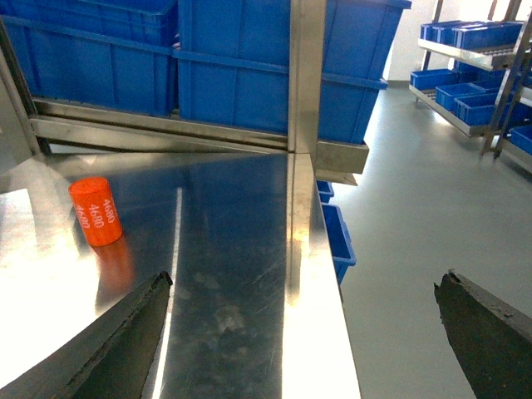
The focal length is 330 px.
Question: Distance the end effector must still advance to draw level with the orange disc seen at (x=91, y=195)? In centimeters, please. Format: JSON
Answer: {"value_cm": 28.4}

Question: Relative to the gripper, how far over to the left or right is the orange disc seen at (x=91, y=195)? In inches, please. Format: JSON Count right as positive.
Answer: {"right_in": -9.3}

